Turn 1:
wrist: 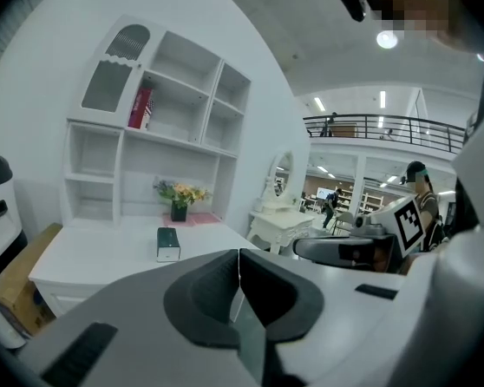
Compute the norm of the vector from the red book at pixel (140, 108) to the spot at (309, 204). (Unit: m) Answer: Roughly 6.50 m.
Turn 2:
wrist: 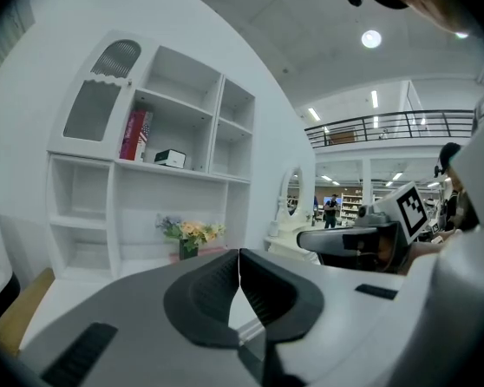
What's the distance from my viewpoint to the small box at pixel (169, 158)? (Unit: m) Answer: Somewhere near 0.50 m.
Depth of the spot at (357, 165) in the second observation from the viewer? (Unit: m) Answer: The depth is 3.80 m.
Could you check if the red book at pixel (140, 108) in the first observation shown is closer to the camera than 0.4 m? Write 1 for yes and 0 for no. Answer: 0
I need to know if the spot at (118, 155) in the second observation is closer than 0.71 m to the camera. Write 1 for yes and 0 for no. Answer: 1
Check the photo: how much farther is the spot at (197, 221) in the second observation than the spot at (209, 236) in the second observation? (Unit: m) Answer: Roughly 0.27 m.
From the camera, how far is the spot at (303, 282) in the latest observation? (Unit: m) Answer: Depth: 0.06 m.
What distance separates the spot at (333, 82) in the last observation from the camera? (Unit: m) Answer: Estimated at 3.05 m.
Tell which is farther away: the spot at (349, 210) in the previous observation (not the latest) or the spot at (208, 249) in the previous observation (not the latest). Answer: The spot at (349, 210) in the previous observation (not the latest) is the farther one.
